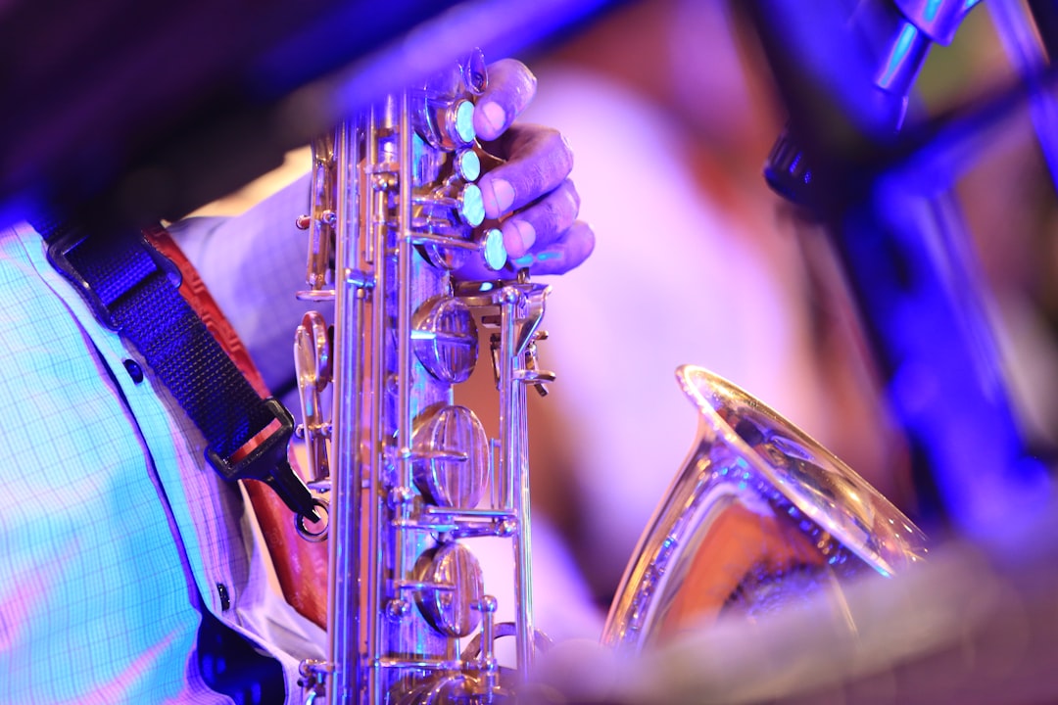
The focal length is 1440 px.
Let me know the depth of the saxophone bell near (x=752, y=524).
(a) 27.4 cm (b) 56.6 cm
b
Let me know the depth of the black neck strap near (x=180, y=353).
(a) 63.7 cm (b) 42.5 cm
a
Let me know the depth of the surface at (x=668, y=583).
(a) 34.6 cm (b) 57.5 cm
b
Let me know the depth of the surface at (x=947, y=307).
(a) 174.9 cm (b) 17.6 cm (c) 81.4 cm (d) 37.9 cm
c
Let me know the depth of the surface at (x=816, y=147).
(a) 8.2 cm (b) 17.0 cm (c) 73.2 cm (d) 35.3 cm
c
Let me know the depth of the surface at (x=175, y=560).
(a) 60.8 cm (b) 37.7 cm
a
